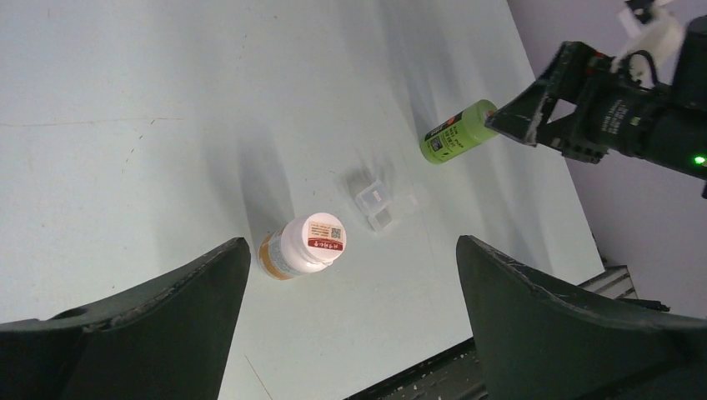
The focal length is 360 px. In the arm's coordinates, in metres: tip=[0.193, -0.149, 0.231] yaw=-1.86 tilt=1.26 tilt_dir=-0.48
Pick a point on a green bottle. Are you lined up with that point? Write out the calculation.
Green bottle: pixel (463, 132)
Where the gripper would land, going straight down: (233, 290)
Error right in the picture ≈ 0.249 m
Error up in the picture ≈ 0.200 m
Picture right, in the arm's axes = (cos(yaw), sin(yaw)) = (cos(-1.86), sin(-1.86)) = (-0.285, -0.958)
Picture up, in the arm's axes = (-sin(yaw), cos(yaw)) = (0.958, -0.285)
Move = error right × picture right + error up × picture up = 0.249 × (-0.285, -0.958) + 0.200 × (0.958, -0.285) = (0.121, -0.296) m
New position = tip + move = (0.193, -0.149) + (0.121, -0.296) = (0.314, -0.445) m
Length of the move = √(0.121² + (-0.296)²) = 0.320 m
Lined up (within 0.02 m)? 0.320 ≥ 0.02, so no
